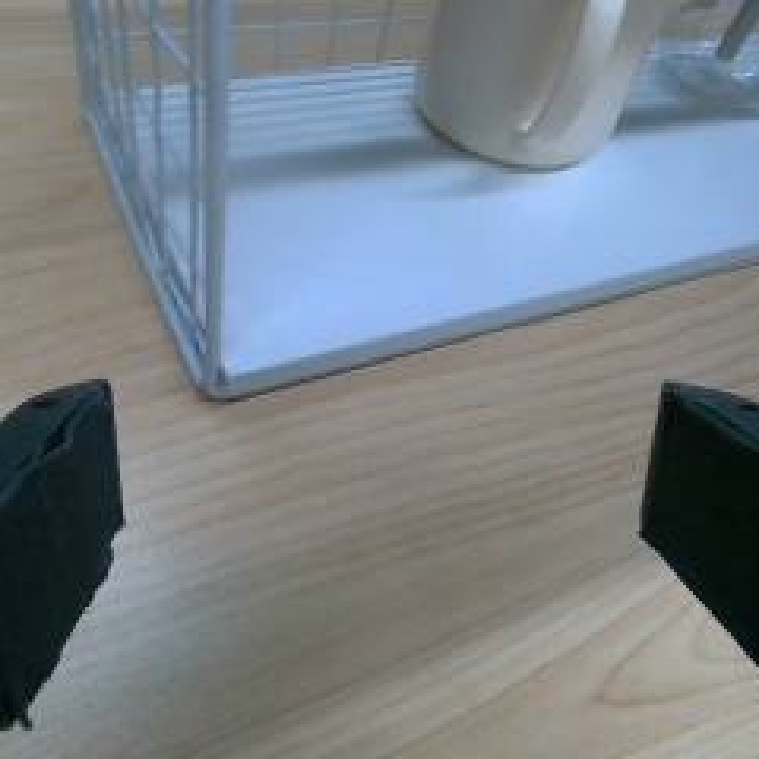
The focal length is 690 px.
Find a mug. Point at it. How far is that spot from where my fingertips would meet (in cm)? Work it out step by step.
Where the fingertips would meet: at (371, 425), depth ≈ 11.4 cm
Mug: at (529, 61), depth ≈ 23.4 cm
Ahead = object depth - fingertip depth = 23.4 - 11.4 = 12.0 cm
Right of the fingertips ≈ 6.4 cm
Down from the fingertips ≈ -11.7 cm
Distance = sqrt(ahead^2 + right^2 + down^2) = sqrt(12.0^2 + 6.4^2 + (-11.7)^2) = 17.9 cm
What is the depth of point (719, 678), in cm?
17.1
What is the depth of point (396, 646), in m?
0.165
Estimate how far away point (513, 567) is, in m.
0.182
